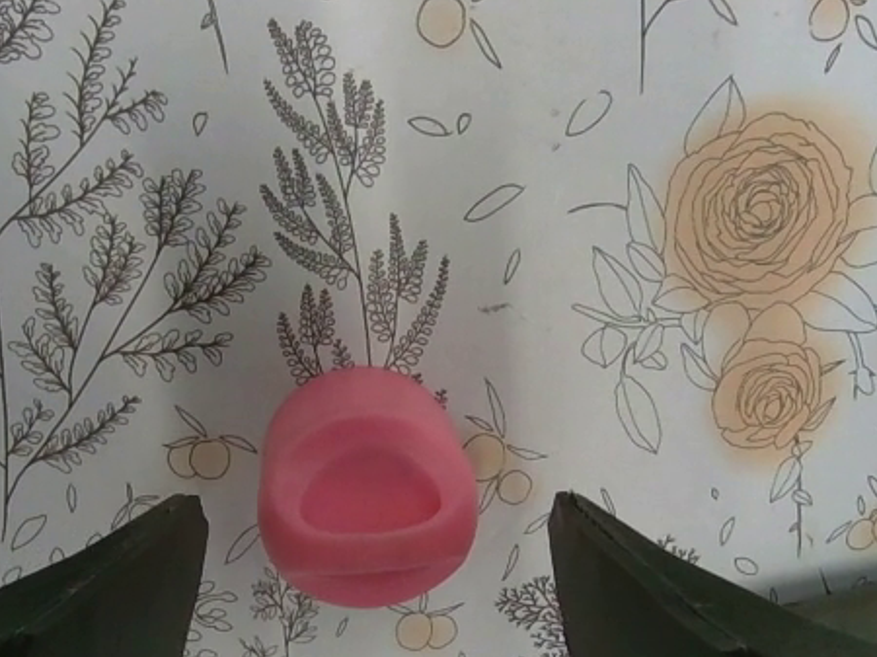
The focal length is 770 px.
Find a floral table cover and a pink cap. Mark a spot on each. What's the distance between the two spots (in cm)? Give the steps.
Floral table cover: pixel (651, 193), depth: about 15.5 cm
Pink cap: pixel (367, 505), depth: about 13.7 cm
Difference across the image: about 8.4 cm
Depth difference = 15.5 - 13.7 = 1.8 cm
Straight-line distance = sqrt(difference across the image^2 + depth difference^2) = sqrt(8.4^2 + 1.8^2) = 8.6 cm
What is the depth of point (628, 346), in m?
0.166
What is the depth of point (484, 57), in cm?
14.4
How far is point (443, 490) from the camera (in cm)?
13.9
